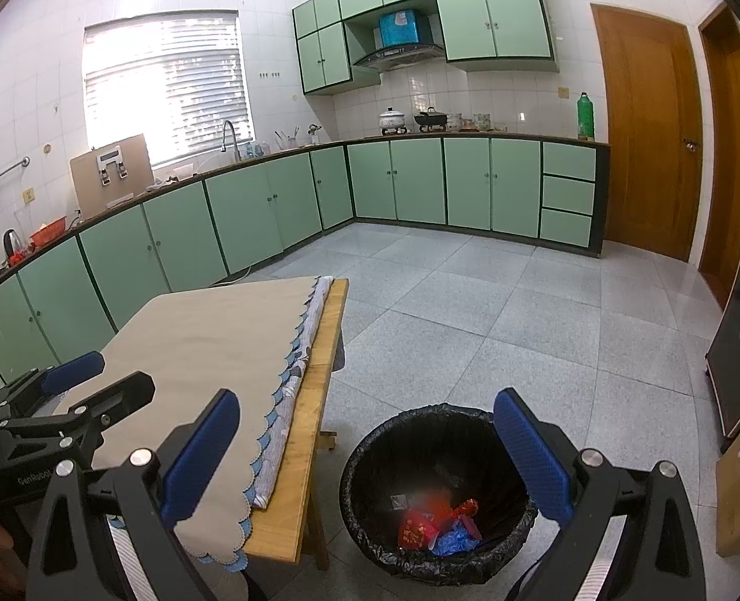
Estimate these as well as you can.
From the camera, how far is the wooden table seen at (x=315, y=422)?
0.36 m

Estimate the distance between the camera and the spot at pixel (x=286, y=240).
2.29 m

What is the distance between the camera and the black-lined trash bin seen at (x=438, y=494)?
0.59 m

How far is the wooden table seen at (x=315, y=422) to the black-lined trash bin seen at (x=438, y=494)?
0.43 m

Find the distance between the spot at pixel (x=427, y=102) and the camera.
2.35 m

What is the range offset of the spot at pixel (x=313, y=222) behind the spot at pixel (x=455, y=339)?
1.25 m

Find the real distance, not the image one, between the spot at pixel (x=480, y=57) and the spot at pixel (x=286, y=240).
1.98 m

